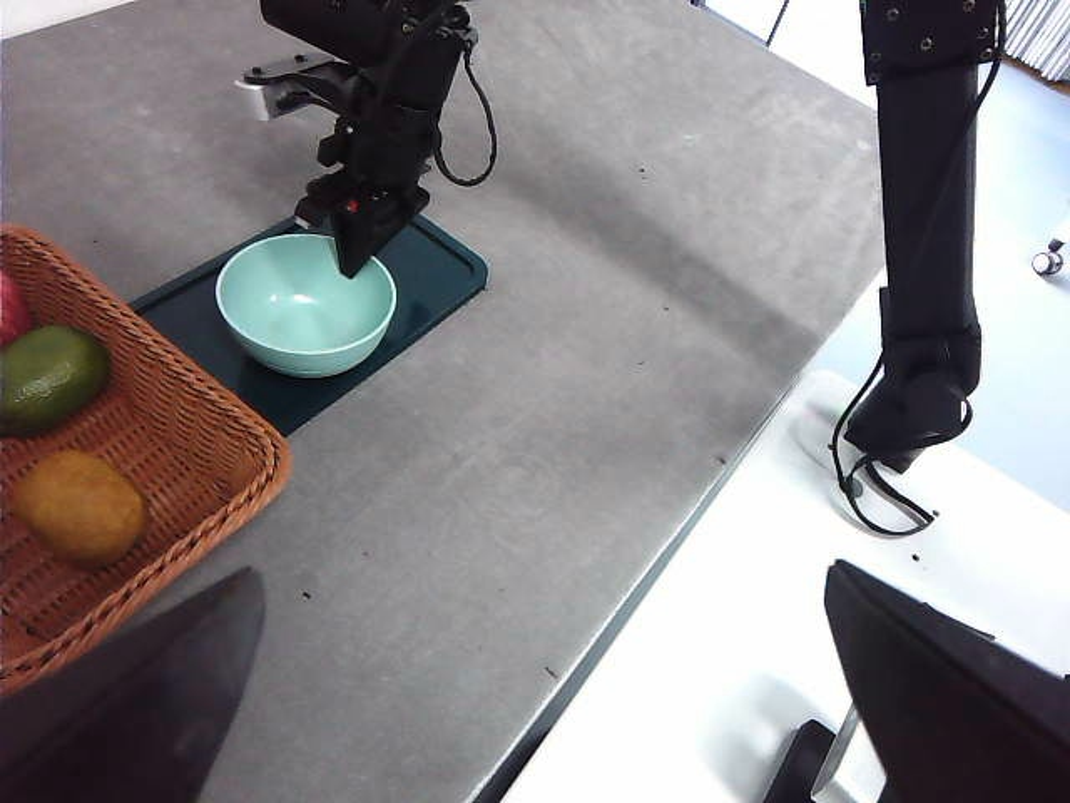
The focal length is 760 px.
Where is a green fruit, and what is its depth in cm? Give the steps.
Location: (50, 375)
Edge pixels: (56, 325), (56, 427)
Size in the image = 427 - 325 = 102 px
Real size ≈ 6.4 cm
Distance = focal length * real size / size in the image = 760 * 6.4 / 102 = 47.7 cm
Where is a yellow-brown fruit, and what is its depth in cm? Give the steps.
Location: (74, 507)
Edge pixels: (38, 463), (126, 551)
Size in the image = sqrt((126 - 38)^2 + (551 - 463)^2) = 124 px
Real size ≈ 6.8 cm
Distance = focal length * real size / size in the image = 760 * 6.8 / 124 = 41.7 cm
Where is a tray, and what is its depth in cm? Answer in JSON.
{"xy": [427, 275], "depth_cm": 65.2}
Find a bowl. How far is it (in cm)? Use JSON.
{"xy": [306, 303], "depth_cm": 59.9}
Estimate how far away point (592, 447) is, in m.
0.582
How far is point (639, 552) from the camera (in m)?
0.537
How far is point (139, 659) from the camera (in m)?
0.092
